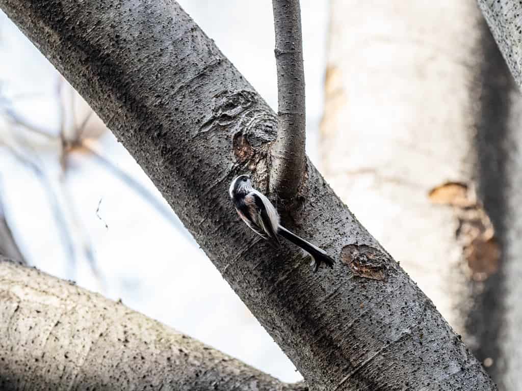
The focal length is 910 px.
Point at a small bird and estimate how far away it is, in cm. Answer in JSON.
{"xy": [268, 219], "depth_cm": 90.8}
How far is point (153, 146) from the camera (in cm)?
99.7
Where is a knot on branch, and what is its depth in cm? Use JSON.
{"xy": [366, 261], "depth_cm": 95.9}
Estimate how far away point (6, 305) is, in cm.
115.1
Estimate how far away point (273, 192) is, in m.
0.937
